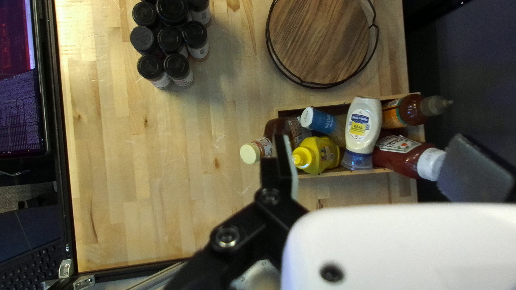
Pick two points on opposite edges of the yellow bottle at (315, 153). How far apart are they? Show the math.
Real span ~ 7.0 cm
Edge pixels: (309, 137), (322, 171)
Span in pixels = sqrt((322 - 309)**2 + (171 - 137)**2) = 36 px
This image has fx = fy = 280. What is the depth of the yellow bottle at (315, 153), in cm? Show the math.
Depth = focal length * real span / span in pixels = 280 * 7.0 / 36 = 54.4 cm
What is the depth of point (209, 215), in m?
0.617
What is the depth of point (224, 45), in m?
0.620
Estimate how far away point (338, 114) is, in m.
0.579
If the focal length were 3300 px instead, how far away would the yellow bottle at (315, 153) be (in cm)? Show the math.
Depth = focal length * real span / span in pixels = 3300 * 7.0 / 36 = 641.7 cm
